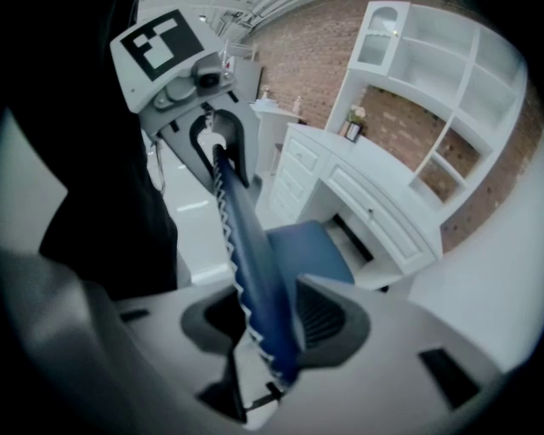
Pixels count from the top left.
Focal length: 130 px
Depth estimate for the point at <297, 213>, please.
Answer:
886 millimeters
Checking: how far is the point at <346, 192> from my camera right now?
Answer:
530 millimeters
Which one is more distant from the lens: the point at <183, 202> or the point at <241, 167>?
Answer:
The point at <183, 202>
